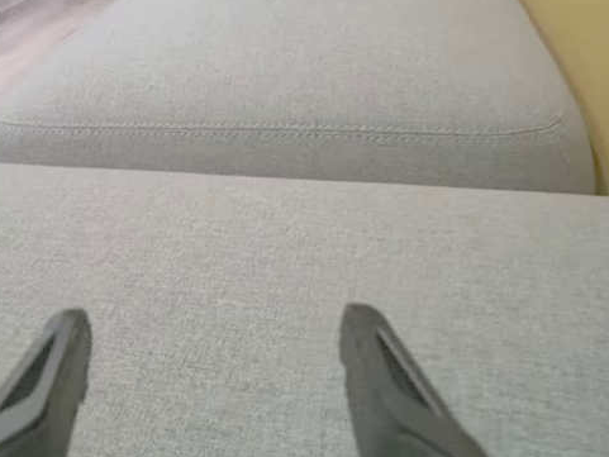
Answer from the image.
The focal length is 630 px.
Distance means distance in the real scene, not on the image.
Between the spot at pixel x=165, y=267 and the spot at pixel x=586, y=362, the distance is 16.9cm.
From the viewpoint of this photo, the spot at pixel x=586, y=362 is 22.8cm away.
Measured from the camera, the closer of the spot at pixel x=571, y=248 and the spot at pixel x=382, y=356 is the spot at pixel x=382, y=356.
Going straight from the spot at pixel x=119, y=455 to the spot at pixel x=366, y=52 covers 48.1cm.
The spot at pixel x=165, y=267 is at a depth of 27.5cm.
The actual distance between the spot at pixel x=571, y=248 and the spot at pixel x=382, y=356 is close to 23.0cm.
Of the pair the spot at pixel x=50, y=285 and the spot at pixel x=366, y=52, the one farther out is the spot at pixel x=366, y=52.
